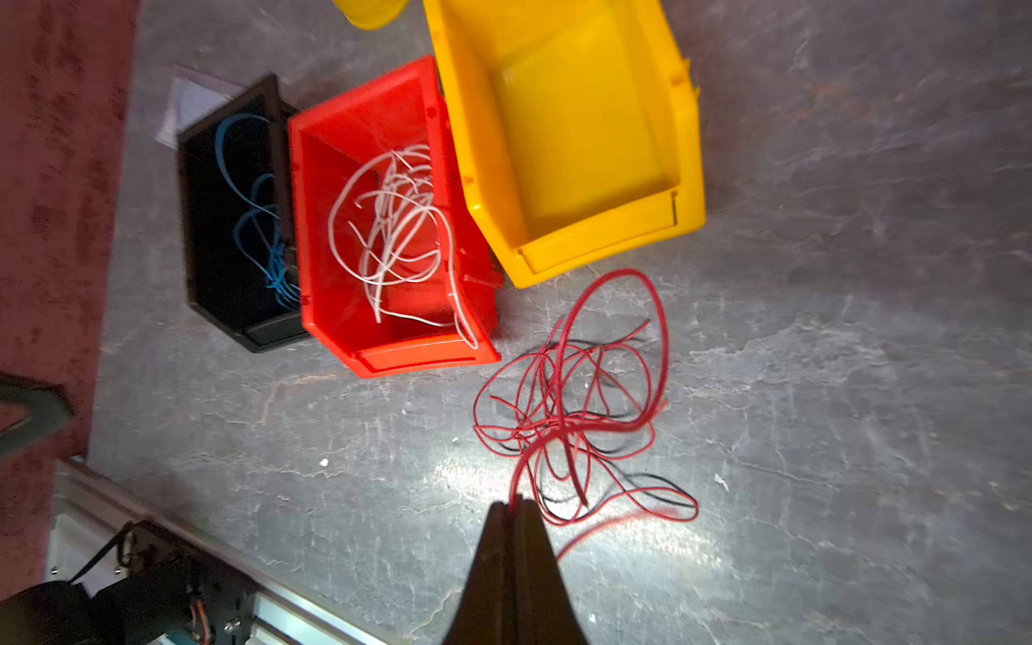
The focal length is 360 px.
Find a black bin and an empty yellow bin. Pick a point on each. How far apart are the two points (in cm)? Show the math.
Black bin: pixel (241, 330), depth ≈ 31.7 cm
Empty yellow bin: pixel (581, 141), depth ≈ 26.2 cm
Offset in the image plane ≈ 31.5 cm
Depth offset = 31.7 - 26.2 = 5.5 cm
Total distance = √(offset in the image plane² + depth offset²) = √(31.5² + 5.5²) = 32.0 cm
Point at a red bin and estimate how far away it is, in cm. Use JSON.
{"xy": [425, 358], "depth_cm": 26.4}
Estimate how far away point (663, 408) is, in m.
0.240
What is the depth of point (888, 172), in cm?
20.4
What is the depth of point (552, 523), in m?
0.260
